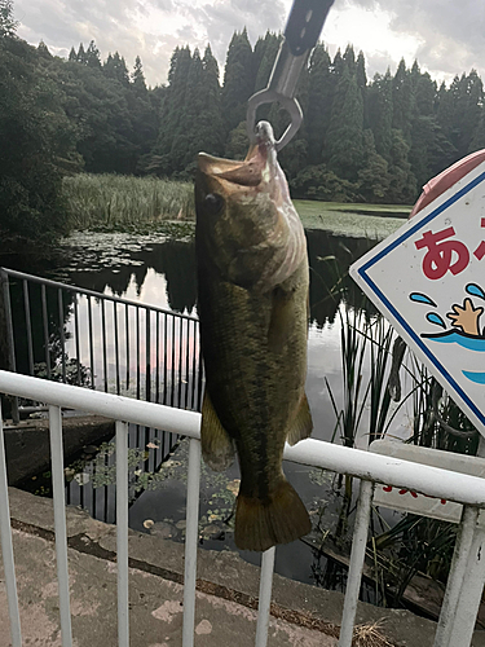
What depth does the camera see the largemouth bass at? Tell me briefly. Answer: It's roughly 51.5 centimeters from the lens.
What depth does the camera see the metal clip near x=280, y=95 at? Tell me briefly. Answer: It's roughly 47.3 centimeters from the lens.
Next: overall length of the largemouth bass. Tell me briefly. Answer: 36.1 centimeters, roughly.
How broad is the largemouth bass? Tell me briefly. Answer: I'd say 8.6 centimeters.
